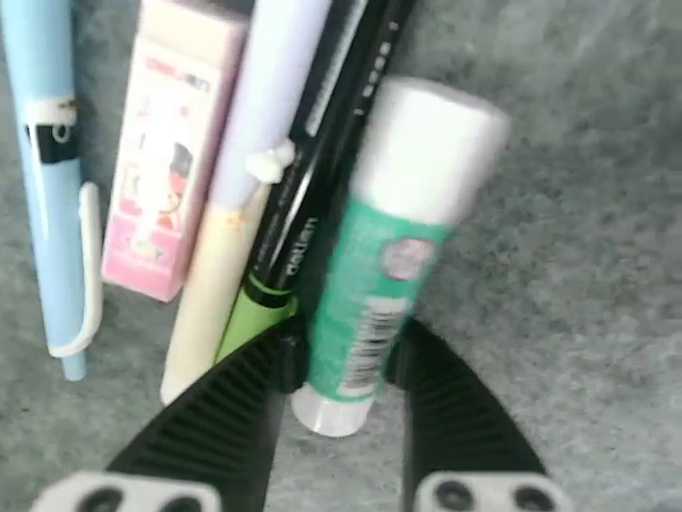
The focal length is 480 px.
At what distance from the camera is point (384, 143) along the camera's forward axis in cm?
8.5

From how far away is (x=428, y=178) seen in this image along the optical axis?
0.274 ft

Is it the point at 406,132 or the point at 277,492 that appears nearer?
the point at 406,132

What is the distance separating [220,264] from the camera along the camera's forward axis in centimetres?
10.2

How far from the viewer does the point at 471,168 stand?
84 mm

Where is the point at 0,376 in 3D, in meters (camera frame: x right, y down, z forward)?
(-0.105, 0.036, 0.143)

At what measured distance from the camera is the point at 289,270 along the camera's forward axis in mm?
107

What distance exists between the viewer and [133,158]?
9.2 cm

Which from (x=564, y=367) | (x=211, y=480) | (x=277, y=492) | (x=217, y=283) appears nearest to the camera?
(x=211, y=480)

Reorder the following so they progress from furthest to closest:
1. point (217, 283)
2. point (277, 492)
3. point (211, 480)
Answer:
point (277, 492)
point (217, 283)
point (211, 480)

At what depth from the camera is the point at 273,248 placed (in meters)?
0.103

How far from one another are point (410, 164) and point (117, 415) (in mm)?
122

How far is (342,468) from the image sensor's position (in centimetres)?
15.2

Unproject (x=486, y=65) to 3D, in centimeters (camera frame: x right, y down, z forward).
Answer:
(2.6, -3.7, 9.4)

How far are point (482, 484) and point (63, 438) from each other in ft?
0.458

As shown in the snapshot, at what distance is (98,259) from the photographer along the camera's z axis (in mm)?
116

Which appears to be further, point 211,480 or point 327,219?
point 327,219

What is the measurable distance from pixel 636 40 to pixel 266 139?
71 mm

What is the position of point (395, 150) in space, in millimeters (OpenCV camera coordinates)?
(8, -18, 84)

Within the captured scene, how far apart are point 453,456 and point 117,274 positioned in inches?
3.09

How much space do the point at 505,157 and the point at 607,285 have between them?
41 mm

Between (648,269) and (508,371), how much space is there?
1.65 inches

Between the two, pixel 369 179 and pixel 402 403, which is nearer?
pixel 369 179
